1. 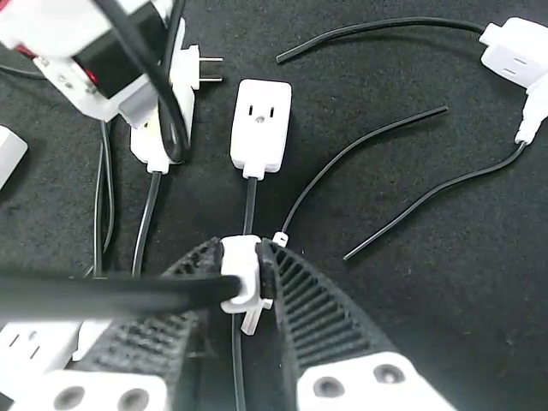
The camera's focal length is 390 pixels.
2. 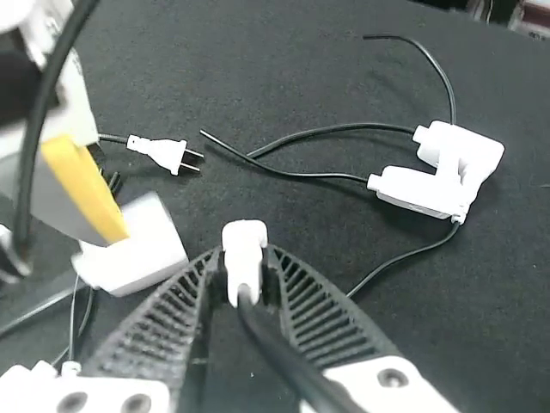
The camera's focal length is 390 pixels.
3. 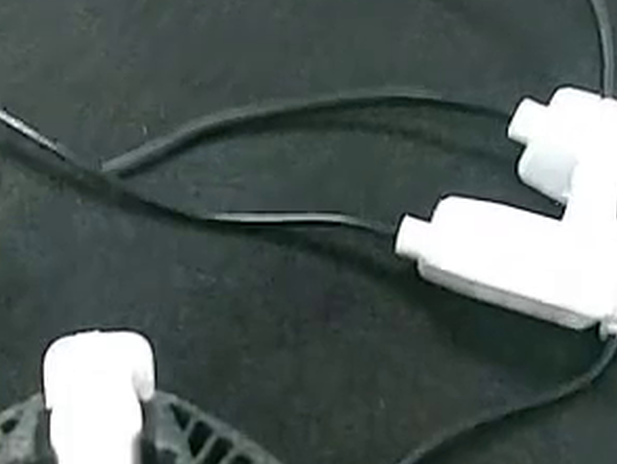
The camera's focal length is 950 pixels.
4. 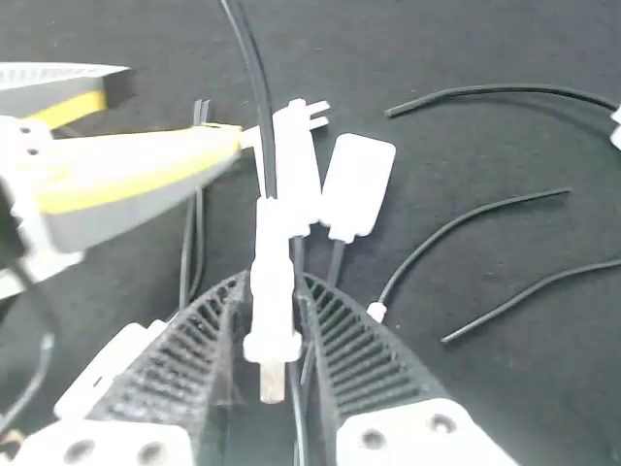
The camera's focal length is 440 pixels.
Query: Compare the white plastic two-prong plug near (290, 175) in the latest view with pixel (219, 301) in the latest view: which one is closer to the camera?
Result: Pixel (219, 301) in the latest view, it seems.
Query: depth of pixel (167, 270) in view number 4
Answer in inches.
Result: That's 9 inches.
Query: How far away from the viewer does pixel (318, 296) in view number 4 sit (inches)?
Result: Somewhere near 5 inches.
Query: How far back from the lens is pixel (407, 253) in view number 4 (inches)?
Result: Approximately 9 inches.
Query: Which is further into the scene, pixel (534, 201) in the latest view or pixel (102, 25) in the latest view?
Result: Pixel (102, 25) in the latest view, it's more distant.
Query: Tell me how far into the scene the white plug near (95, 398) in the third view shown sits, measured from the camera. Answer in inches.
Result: Maybe 5 inches.
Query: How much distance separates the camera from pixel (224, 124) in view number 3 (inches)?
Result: Approximately 12 inches.
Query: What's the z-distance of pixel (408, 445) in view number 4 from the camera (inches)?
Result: Maybe 3 inches.
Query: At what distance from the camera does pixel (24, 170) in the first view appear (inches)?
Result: About 9 inches from the camera.
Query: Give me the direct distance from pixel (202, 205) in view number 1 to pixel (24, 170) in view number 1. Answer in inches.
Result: About 4 inches.
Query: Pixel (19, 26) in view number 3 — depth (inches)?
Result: 12 inches from the camera.
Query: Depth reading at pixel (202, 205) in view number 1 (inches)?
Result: Roughly 9 inches.
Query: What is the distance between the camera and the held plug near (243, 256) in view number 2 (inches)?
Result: It's 5 inches away.
